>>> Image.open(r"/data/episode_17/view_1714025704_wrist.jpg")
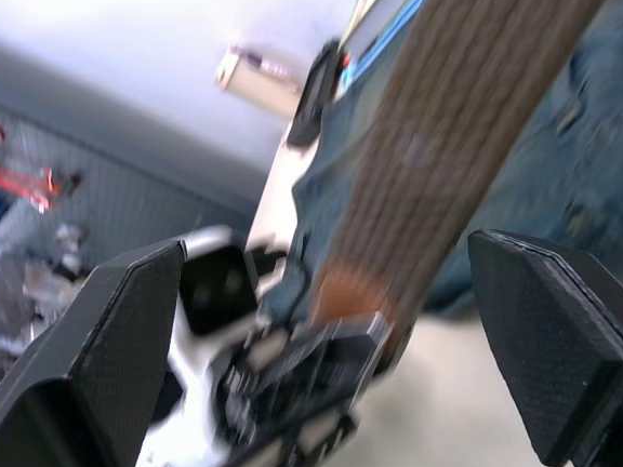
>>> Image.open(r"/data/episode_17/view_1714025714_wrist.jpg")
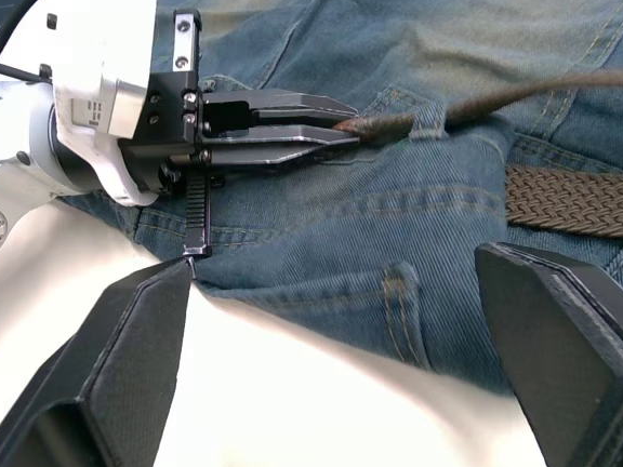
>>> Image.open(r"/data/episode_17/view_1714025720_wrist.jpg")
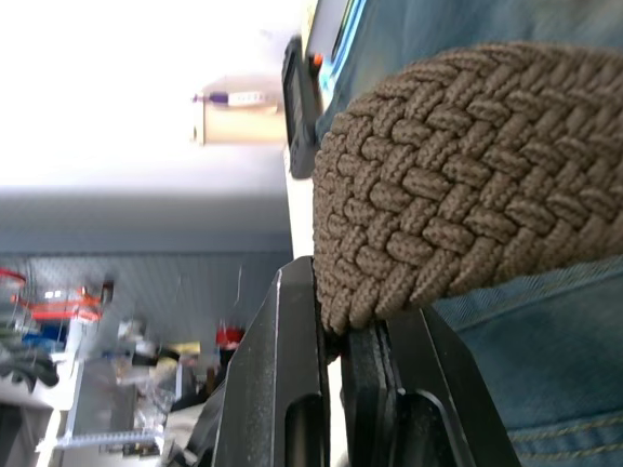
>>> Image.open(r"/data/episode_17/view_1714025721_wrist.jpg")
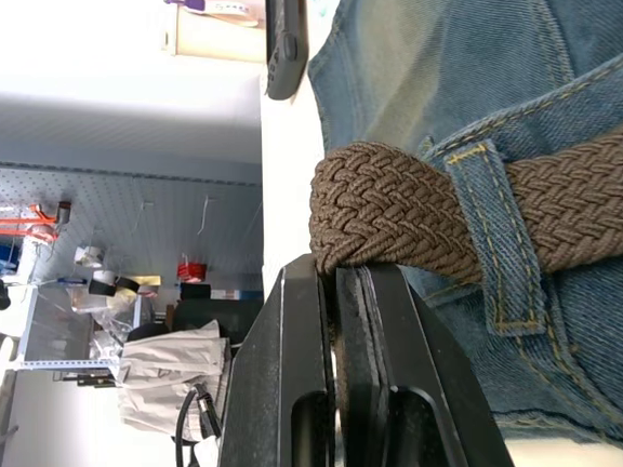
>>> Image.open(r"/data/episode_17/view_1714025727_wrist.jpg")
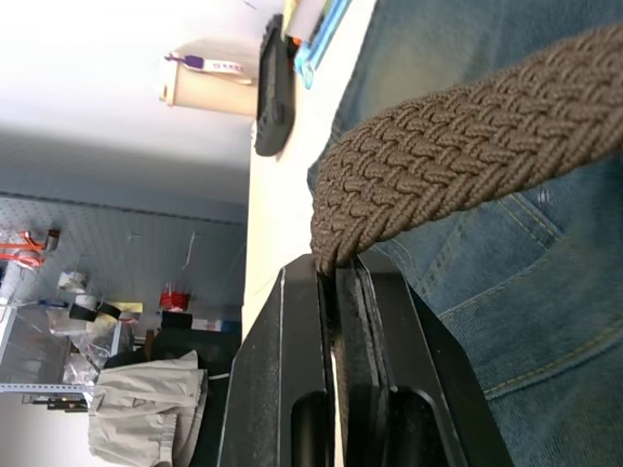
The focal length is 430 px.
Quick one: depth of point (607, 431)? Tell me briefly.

Maybe 12.8 cm.

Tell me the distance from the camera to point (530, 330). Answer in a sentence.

The depth is 15.9 cm.

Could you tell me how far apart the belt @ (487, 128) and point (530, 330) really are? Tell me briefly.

About 11.8 cm.

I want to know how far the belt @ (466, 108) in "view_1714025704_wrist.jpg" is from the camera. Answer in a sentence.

The depth is 10.7 cm.

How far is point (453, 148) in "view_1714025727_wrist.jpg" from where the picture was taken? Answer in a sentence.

It's 7.2 cm away.

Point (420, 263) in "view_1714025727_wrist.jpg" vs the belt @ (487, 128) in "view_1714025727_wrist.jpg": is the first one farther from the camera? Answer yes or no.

yes

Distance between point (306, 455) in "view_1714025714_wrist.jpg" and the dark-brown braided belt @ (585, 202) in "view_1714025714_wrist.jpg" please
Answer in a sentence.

The distance is about 14.3 cm.

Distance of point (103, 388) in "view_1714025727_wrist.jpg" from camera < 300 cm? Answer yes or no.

yes

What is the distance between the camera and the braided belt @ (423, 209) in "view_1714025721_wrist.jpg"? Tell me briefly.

Estimated at 9.1 cm.

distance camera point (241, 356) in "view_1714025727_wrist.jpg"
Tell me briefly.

Around 6.6 cm.

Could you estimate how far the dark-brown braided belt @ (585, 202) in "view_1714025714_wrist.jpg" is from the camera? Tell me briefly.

Looks like 15.7 cm.

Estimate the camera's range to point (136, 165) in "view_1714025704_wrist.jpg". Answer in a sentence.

Its depth is about 97.1 cm.

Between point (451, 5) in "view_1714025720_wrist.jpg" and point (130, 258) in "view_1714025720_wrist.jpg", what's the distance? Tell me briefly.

Approximately 85.8 cm.

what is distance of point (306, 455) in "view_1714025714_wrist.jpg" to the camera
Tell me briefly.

About 15.8 cm from the camera.

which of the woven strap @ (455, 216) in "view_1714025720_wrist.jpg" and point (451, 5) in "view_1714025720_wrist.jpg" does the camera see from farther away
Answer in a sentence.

That would be point (451, 5) in "view_1714025720_wrist.jpg".

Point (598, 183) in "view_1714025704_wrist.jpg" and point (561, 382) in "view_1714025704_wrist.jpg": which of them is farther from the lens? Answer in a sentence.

Point (598, 183) in "view_1714025704_wrist.jpg" is farther.

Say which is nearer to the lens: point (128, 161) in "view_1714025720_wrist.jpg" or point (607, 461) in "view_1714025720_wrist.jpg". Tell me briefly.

point (607, 461) in "view_1714025720_wrist.jpg"

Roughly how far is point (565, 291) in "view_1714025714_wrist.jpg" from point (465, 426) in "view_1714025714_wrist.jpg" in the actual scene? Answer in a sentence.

I get 9.4 cm.

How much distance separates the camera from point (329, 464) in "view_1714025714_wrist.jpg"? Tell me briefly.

Approximately 15.4 cm.

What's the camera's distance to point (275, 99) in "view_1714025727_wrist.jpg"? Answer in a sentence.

I'd estimate 57.3 cm.

